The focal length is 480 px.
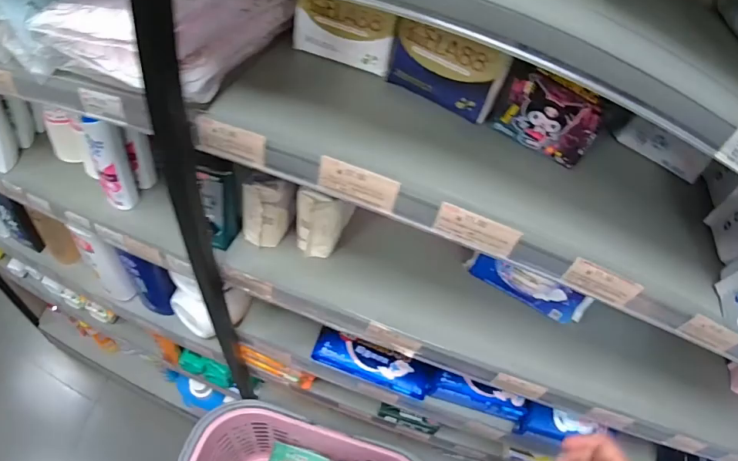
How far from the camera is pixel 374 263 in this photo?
1.710ft

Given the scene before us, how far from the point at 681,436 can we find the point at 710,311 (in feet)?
0.776

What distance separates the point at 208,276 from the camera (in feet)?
1.523

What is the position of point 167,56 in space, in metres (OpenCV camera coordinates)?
(-0.128, -0.113, 0.268)

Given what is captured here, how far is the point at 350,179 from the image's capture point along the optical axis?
1.051 ft

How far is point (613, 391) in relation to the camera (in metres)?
0.441

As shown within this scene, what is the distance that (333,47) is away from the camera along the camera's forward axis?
39.7cm

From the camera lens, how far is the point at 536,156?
38.4 centimetres

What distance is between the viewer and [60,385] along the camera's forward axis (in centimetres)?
123.8

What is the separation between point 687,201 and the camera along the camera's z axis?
380 mm

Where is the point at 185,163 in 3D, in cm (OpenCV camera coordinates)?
(-14.2, -5.5, 34.6)

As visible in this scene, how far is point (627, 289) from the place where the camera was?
0.967 feet

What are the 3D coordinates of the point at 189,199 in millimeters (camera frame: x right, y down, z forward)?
(-148, -29, 374)
